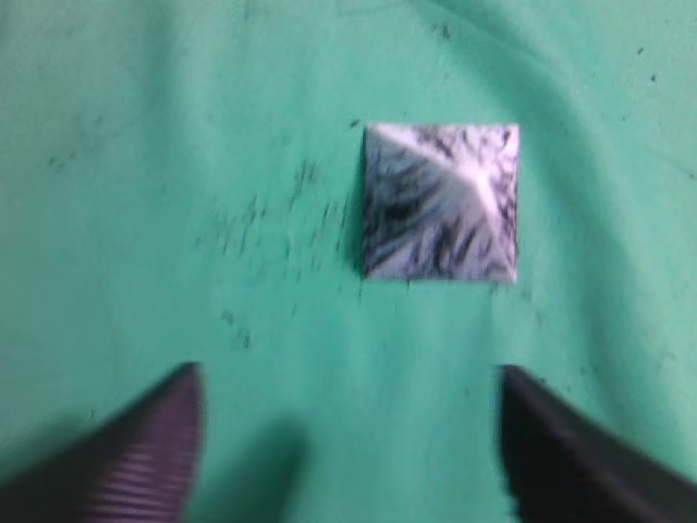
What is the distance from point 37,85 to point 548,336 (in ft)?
0.76

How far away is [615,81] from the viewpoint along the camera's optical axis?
21.8cm

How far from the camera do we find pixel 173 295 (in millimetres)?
216

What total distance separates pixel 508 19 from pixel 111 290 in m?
0.20

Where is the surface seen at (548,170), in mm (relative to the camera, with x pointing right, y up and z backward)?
(80, 29, -217)

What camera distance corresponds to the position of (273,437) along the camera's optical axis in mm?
214

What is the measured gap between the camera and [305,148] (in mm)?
218

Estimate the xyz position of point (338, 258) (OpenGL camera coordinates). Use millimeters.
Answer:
(-5, -7, -216)

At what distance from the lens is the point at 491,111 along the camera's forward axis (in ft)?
0.71

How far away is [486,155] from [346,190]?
56 mm

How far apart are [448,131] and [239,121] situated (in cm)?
8.4

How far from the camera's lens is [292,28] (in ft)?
0.72

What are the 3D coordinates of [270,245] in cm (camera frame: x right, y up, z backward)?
(-3.3, -0.2, -21.7)

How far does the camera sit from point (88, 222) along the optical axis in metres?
0.22

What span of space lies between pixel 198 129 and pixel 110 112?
1.43 inches

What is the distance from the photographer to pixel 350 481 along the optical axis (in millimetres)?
213

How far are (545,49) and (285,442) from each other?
0.623ft

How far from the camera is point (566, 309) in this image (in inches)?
8.47
